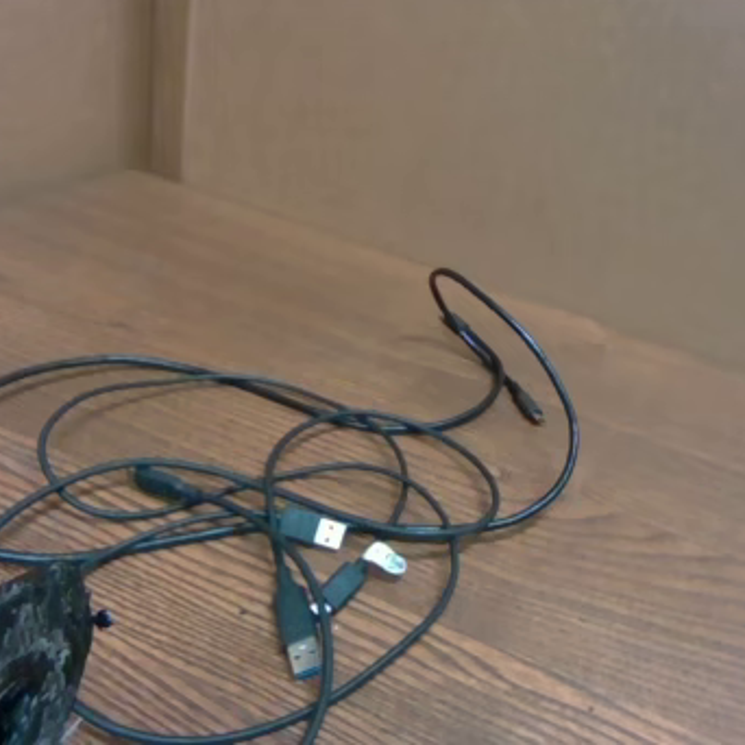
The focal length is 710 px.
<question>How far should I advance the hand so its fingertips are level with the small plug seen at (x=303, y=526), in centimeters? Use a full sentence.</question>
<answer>In the pointing direction, the distance still to close between the jaws and the small plug seen at (x=303, y=526) is 19.1 cm.</answer>
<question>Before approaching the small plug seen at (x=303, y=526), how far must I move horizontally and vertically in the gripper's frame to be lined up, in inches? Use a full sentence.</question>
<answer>The sideways and vertical offset from the gripper's axis to the small plug seen at (x=303, y=526) is 2.6 in left and 5.7 in down.</answer>
